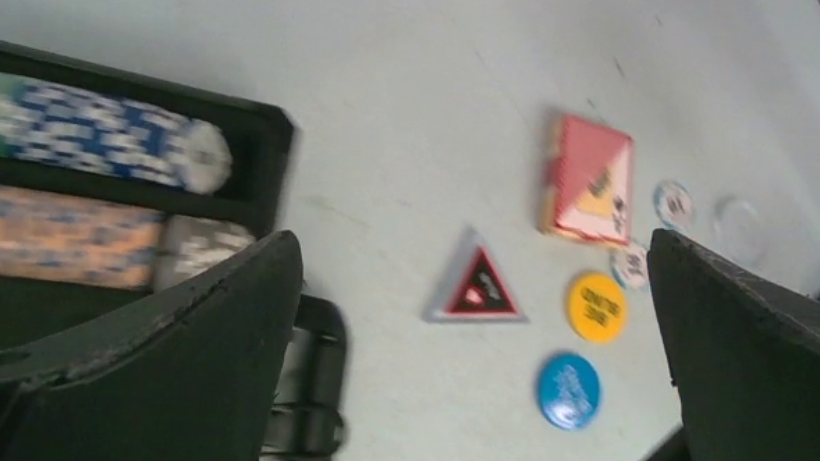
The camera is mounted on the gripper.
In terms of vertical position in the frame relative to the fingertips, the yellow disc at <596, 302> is further down.
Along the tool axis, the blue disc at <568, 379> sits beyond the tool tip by 0.07 meters.
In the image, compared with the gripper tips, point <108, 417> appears lower.
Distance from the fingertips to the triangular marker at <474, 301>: 0.26 meters.
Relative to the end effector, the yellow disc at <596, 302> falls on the right.
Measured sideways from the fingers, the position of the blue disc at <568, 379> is 0.06 meters right.
